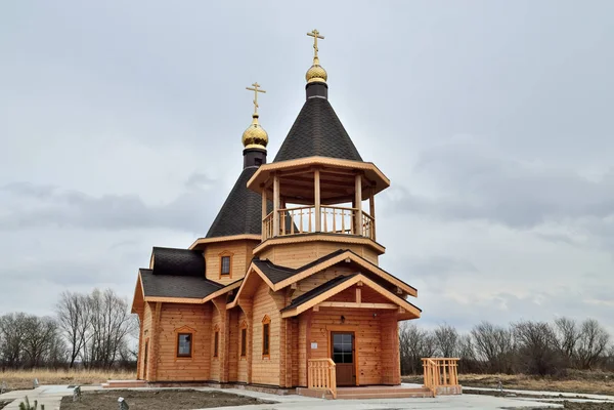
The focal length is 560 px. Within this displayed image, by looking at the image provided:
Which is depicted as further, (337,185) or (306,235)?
(337,185)

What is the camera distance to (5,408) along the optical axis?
1174 centimetres

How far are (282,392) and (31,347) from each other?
50.0 metres

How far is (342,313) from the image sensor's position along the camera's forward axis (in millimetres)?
15648

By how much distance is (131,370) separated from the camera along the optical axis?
46.7 metres

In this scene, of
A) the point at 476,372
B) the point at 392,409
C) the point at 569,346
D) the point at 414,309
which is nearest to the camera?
the point at 392,409

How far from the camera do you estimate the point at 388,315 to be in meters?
15.8

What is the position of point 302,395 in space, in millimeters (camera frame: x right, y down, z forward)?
(-118, 4844, 14211)

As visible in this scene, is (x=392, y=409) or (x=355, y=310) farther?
(x=355, y=310)

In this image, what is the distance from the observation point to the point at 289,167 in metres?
16.9

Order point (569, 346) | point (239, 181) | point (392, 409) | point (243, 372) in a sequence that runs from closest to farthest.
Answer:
point (392, 409)
point (243, 372)
point (239, 181)
point (569, 346)

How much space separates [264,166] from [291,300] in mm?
4499

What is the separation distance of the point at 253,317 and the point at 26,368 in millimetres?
40388

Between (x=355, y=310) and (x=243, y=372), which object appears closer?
(x=355, y=310)

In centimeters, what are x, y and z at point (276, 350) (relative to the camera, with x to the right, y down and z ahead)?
(-83, 396, 1523)

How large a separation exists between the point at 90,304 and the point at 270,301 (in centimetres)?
4914

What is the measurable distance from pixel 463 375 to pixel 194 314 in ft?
60.7

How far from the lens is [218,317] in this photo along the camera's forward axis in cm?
2078

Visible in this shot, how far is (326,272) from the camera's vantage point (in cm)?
1596

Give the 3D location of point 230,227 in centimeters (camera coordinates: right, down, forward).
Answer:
(-320, 92, 2334)

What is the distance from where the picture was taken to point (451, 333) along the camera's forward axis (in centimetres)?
5338

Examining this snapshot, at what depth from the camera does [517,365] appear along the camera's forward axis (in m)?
33.9

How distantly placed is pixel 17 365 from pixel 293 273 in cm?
4678
